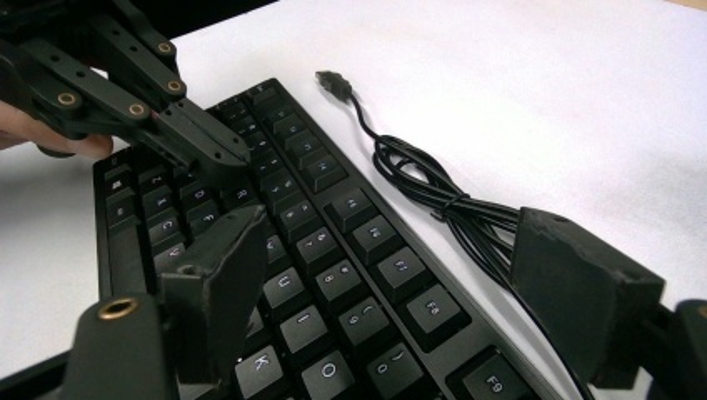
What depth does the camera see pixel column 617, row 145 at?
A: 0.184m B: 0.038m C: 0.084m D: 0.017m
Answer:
A
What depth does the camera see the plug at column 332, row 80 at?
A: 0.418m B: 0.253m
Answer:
B
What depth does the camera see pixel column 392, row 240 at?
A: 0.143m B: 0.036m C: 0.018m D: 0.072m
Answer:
A
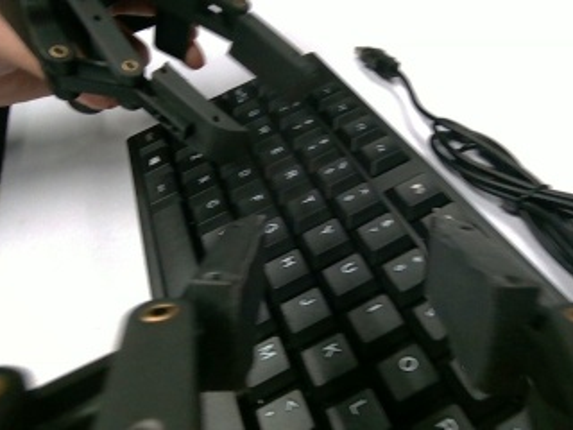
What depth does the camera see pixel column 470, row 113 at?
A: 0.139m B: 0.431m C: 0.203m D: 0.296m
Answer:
C
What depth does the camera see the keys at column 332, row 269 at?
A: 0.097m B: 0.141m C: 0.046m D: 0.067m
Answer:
B
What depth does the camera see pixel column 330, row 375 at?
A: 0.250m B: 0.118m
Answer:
B
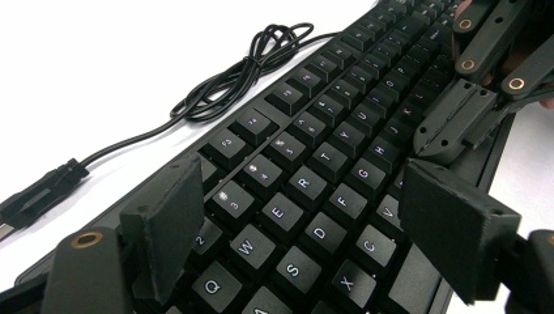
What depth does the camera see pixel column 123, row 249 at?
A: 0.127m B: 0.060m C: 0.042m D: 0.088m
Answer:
B
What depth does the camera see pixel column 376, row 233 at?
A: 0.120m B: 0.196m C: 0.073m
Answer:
A
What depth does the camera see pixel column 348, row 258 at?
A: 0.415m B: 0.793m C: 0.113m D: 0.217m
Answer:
C
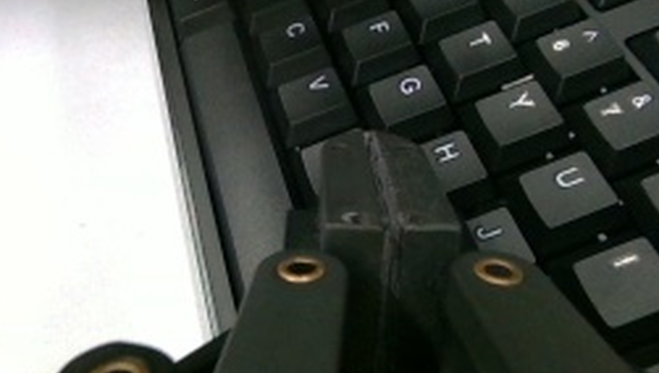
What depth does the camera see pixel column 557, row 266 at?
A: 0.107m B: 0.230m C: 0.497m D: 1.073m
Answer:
A
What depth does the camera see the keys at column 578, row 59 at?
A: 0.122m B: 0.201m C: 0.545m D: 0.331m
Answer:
A
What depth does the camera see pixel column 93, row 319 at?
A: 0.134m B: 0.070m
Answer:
A
